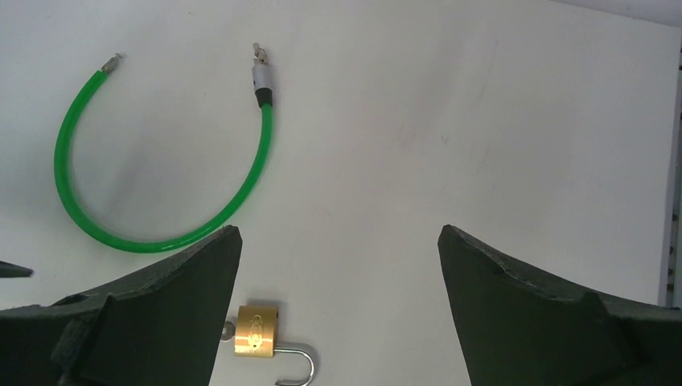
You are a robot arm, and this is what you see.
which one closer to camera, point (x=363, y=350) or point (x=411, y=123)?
point (x=363, y=350)

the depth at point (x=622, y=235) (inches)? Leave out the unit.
14.6

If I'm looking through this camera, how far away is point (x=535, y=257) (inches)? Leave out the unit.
14.4

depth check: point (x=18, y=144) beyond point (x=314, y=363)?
Yes

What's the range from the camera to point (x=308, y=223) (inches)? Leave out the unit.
15.4

